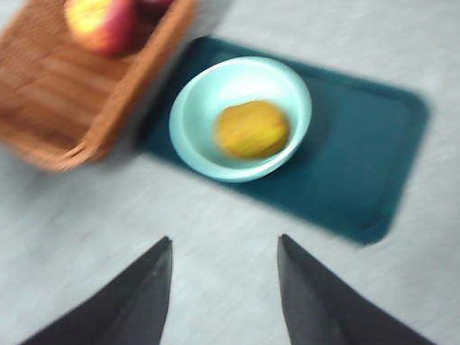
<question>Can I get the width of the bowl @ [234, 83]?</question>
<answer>Approximately 5.0 inches</answer>
